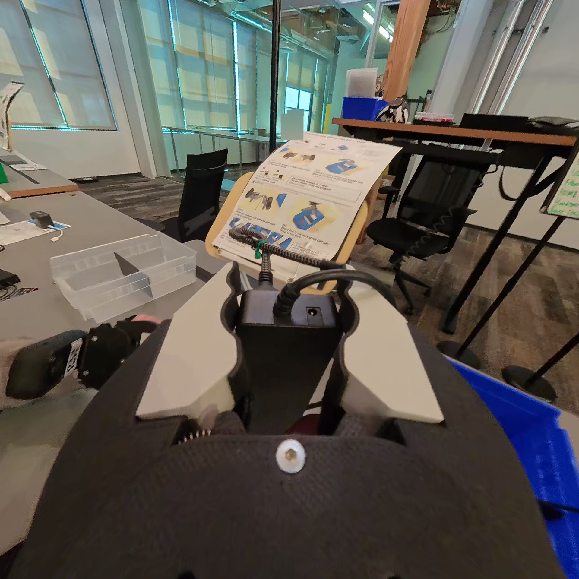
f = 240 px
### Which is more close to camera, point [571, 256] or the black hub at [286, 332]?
The black hub at [286, 332]

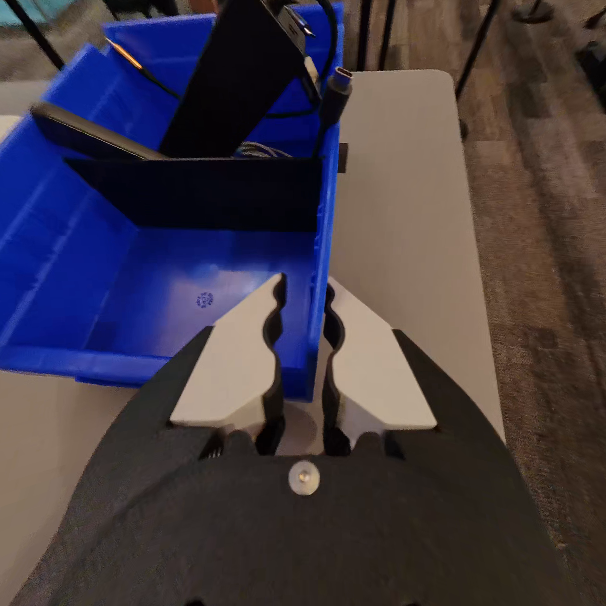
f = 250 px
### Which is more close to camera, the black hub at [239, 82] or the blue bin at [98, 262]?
The black hub

